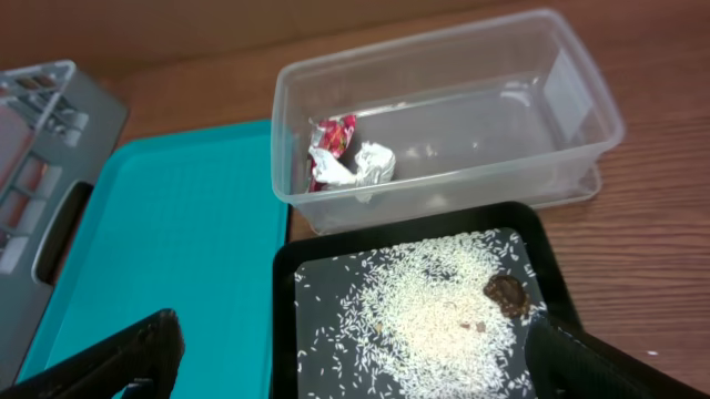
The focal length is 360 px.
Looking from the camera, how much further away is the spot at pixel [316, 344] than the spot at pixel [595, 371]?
29.6 cm.

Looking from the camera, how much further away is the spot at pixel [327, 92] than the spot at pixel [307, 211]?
8.2 cm.

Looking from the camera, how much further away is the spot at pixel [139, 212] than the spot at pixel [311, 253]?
10.2 cm.

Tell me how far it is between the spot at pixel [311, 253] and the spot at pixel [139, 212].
27.5 cm.

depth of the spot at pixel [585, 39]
48.5 cm.

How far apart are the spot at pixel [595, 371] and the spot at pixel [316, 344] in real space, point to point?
32.8 cm.

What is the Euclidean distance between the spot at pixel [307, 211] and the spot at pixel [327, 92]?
16.9 cm.

